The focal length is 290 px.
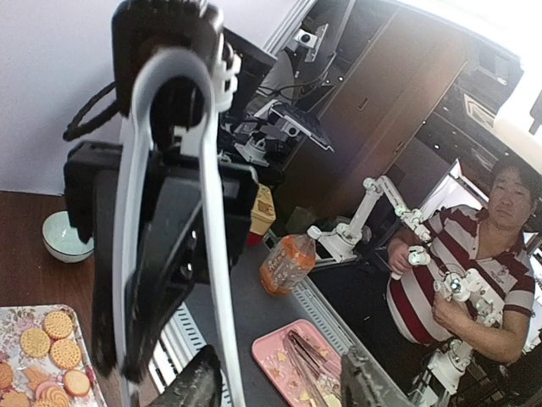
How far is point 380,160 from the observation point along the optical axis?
2697 mm

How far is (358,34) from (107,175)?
4045 millimetres

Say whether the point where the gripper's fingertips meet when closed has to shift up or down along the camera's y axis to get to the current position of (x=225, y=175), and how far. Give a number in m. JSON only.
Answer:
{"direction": "up", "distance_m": 0.071}

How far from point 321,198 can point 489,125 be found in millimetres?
2733

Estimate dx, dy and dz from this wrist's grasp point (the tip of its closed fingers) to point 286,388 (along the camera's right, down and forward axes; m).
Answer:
(0.014, 0.286, 0.386)

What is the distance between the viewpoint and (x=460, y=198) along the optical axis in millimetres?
2601

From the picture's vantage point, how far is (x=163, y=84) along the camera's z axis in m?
0.08

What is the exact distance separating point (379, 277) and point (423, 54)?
2.23 m

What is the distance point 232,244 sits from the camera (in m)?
0.16

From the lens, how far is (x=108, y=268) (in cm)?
8.6

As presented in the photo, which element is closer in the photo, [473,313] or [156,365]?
[156,365]

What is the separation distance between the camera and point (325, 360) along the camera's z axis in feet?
1.90

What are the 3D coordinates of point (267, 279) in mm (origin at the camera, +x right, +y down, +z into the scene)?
(-29, 167, 698)

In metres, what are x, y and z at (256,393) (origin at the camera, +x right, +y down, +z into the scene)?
(-0.041, 0.328, 0.449)

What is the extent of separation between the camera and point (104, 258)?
87 mm

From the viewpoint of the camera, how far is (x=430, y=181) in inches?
135.09

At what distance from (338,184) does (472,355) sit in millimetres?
2097

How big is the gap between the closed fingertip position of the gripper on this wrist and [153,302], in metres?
0.05

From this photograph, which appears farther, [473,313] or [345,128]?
[345,128]

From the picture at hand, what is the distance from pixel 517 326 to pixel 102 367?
975 millimetres

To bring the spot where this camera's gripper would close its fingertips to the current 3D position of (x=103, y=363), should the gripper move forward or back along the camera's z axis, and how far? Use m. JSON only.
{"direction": "back", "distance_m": 0.021}

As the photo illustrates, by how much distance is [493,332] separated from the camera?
0.63 m

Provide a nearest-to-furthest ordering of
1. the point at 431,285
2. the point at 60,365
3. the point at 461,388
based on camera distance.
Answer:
the point at 60,365
the point at 431,285
the point at 461,388

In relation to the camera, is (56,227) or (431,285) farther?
(431,285)

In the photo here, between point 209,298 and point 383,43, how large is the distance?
2861mm

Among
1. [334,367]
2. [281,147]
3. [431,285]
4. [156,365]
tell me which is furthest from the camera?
[281,147]

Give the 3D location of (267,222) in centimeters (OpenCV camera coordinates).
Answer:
(-3.0, 2.8, 75.8)
